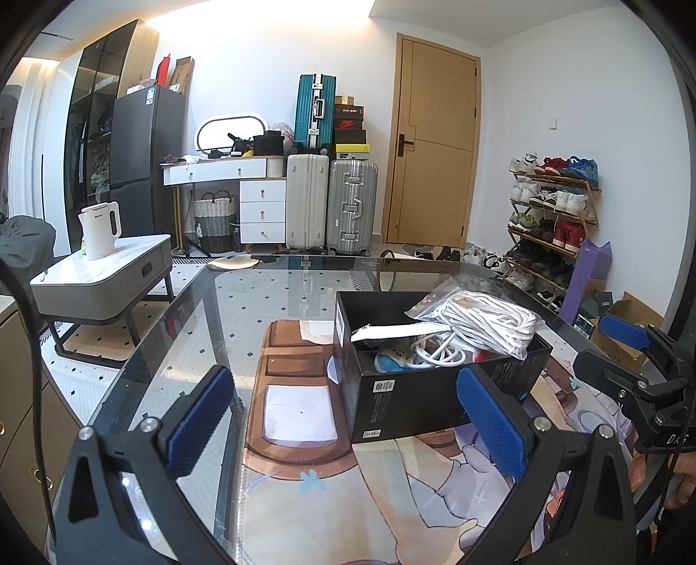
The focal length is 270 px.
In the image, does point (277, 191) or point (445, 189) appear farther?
point (445, 189)

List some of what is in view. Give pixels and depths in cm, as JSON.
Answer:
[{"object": "black box", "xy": [439, 382], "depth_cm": 16.2}]

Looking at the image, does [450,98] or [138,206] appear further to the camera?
[450,98]

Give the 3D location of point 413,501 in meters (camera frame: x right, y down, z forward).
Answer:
(0.044, 0.141, 0.132)

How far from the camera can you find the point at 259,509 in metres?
0.118

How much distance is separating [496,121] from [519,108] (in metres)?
0.348

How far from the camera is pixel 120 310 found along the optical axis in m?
0.683

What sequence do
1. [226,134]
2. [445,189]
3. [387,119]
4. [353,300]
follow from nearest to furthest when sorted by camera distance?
[353,300]
[226,134]
[387,119]
[445,189]

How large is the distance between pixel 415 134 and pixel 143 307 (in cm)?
249.6

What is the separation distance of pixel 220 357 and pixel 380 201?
91.43 inches

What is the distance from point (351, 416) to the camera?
0.175 m

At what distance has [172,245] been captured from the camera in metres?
1.916

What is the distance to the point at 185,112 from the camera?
66.70 inches

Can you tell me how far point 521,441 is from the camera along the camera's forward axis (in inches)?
2.03

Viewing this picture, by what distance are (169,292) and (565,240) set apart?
2164 millimetres

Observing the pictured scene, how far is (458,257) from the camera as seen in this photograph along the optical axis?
6.425 feet

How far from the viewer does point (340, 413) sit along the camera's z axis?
206 millimetres

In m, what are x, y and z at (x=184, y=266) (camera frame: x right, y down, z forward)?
(-1.164, -0.164, 1.659)
